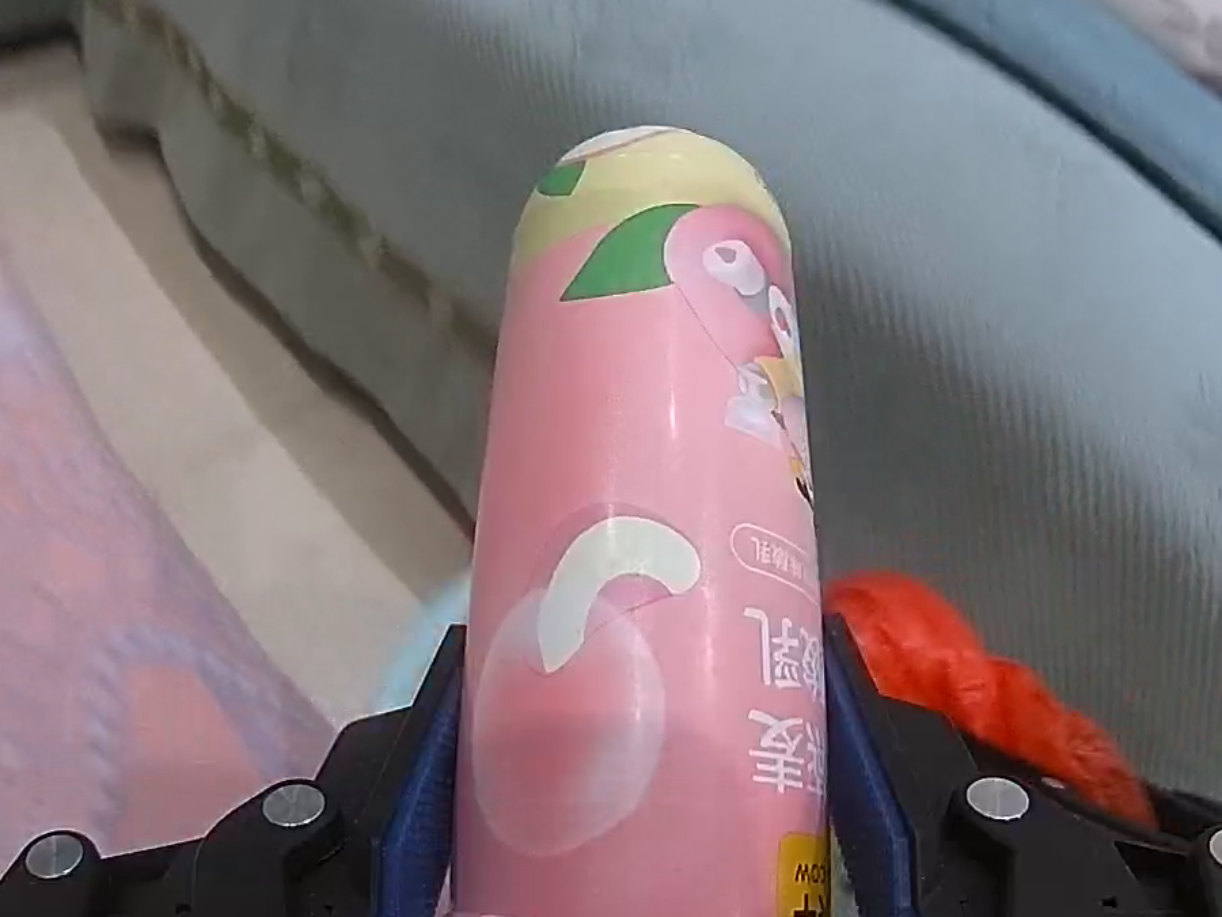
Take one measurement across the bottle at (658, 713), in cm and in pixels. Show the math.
Actual size ≈ 4.3 cm
Endpoints: (460, 713), (826, 713)
Apparent size = 826 − 460 = 366 px
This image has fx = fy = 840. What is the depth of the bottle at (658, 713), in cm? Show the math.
Depth = focal length × actual size ÷ apparent size = 840 × 4.3 ÷ 366 = 9.9 cm
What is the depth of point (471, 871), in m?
0.083
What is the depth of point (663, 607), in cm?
9.2
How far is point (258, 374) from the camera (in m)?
0.707
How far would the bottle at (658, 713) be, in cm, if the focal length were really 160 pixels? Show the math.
Depth = focal length × actual size ÷ apparent size = 160 × 4.3 ÷ 366 = 1.9 cm
